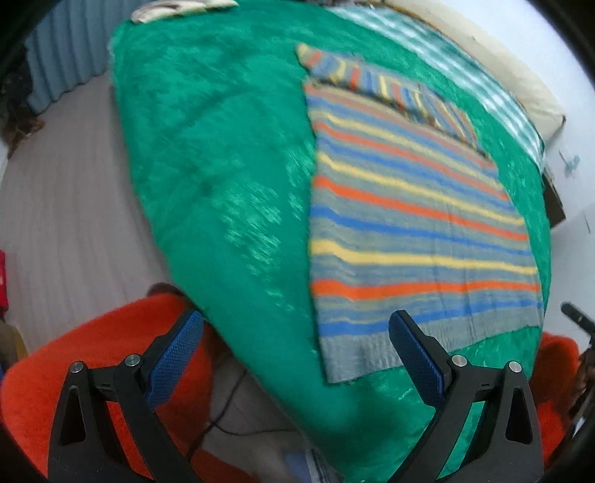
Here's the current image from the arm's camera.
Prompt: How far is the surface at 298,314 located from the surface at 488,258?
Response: 217 mm

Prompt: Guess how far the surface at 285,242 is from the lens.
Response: 157 mm

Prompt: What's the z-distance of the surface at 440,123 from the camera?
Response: 299 mm

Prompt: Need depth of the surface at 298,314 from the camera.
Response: 142 mm

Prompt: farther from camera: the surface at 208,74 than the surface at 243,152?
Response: yes

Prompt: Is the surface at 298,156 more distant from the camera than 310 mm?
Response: no

